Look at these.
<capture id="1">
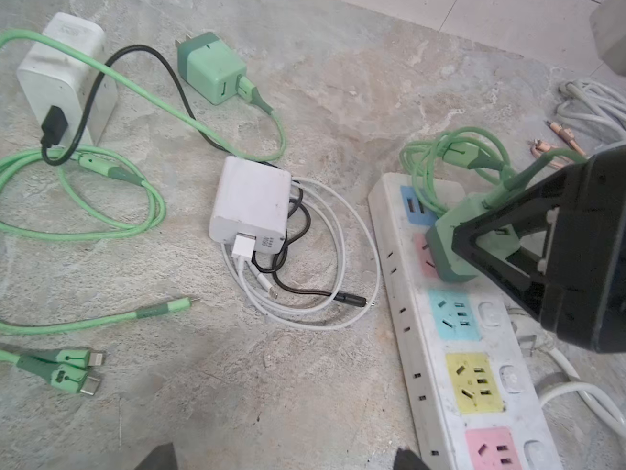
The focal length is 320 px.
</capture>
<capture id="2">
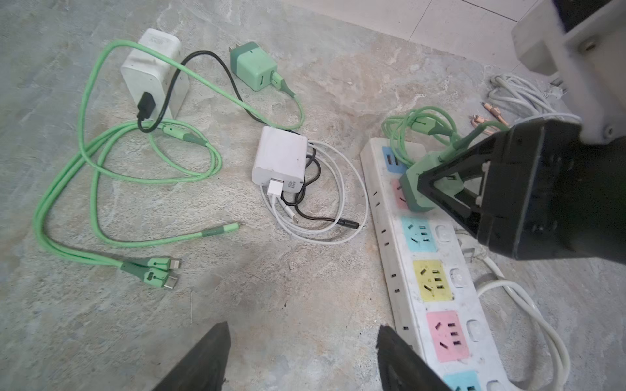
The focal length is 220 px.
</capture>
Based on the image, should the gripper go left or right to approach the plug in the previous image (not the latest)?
right

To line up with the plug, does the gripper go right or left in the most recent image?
right

